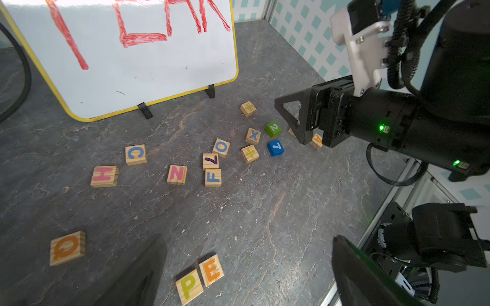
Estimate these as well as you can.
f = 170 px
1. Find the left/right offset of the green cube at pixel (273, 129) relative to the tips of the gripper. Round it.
6 cm right
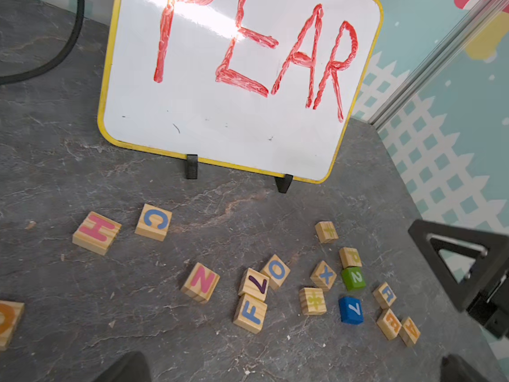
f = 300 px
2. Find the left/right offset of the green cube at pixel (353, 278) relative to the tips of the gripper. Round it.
10 cm right
